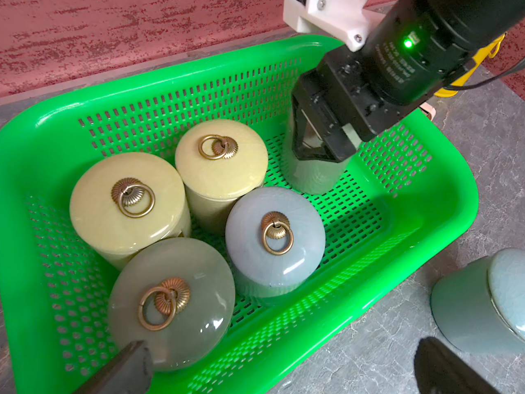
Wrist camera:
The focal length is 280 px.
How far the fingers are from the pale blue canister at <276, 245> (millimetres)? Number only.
117
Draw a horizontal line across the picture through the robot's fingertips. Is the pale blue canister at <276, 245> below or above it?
above
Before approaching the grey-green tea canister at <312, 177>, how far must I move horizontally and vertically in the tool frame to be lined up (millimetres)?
right: 34, down: 38
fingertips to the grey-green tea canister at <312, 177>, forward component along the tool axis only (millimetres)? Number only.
229
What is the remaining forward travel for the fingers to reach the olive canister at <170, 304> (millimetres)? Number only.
64
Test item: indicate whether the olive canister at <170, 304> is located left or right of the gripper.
left
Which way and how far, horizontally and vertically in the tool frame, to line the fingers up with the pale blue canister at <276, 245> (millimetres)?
left: 5, down: 39
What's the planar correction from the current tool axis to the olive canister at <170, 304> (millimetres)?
left: 70, down: 48
